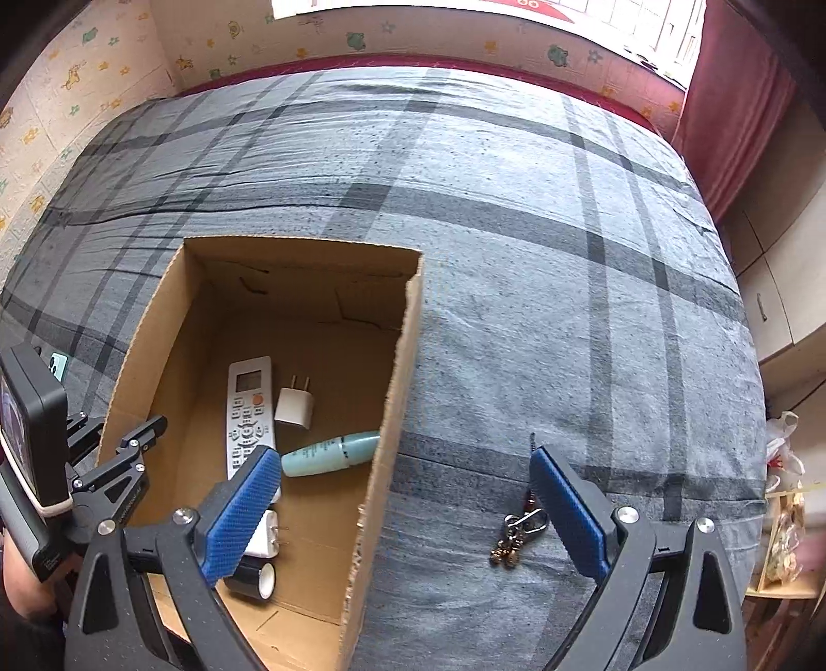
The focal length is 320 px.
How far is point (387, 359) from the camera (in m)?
0.29
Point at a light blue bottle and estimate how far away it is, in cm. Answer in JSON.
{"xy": [339, 452], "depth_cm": 23.4}
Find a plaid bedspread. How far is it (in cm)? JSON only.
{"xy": [583, 318], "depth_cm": 30.4}
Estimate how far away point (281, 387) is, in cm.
27.9
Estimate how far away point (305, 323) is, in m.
0.30
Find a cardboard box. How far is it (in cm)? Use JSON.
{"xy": [334, 310], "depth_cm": 28.3}
